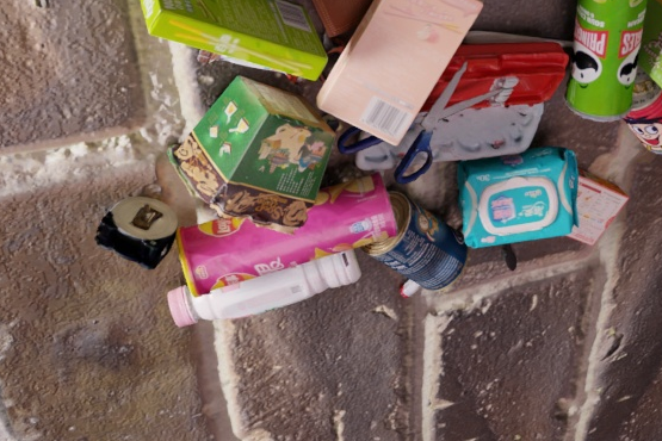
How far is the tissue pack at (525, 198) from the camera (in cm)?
118.9
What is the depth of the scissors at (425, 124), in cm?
106.2
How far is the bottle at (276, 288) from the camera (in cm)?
115.0
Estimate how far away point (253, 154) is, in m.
0.96
